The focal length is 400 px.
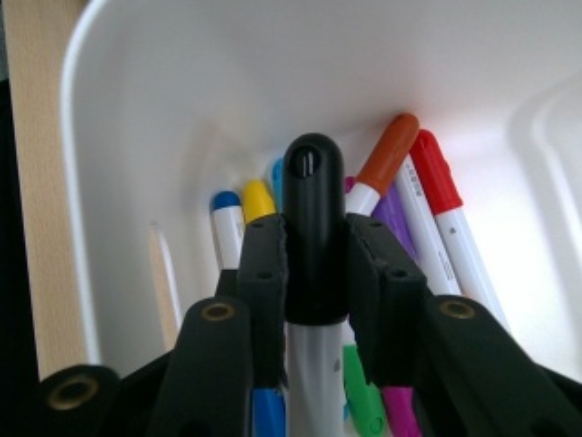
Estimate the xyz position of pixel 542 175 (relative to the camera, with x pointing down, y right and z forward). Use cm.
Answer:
(-2.5, 14.6, 23.3)

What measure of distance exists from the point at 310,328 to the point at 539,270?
191mm

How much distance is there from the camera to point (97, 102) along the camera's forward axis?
80 mm

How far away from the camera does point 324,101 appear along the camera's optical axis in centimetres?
16.8

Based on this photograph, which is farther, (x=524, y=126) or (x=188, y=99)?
(x=524, y=126)

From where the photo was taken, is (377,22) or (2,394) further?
(2,394)

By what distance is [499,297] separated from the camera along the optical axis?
0.222 m

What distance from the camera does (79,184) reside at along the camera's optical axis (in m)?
0.069

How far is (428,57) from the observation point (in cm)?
15.4

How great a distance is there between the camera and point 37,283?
0.667ft

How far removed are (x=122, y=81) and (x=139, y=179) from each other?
0.086 feet

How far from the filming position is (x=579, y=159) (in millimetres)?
230

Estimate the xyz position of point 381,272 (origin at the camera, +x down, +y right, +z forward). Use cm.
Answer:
(1.0, 1.7, 7.4)

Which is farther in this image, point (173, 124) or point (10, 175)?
point (10, 175)

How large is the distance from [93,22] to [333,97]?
11.0 cm

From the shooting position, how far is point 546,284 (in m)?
0.225

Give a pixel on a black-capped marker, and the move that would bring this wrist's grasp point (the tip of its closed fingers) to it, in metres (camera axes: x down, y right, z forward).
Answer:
(313, 226), offset (-0.005, 0.000, -0.017)

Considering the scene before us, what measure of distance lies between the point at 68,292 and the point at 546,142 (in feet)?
0.921
